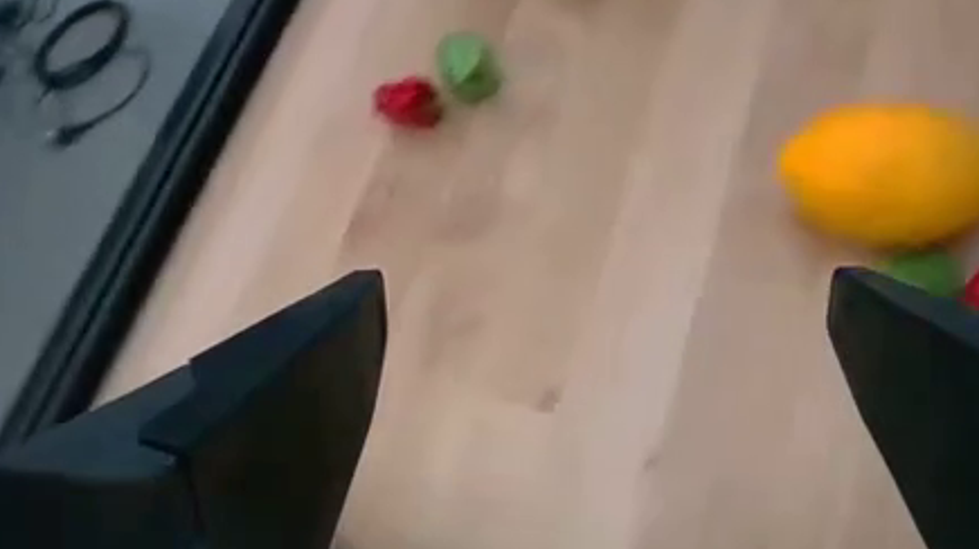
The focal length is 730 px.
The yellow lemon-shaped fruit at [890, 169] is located nineteen centimetres from the end effector's fingertips.
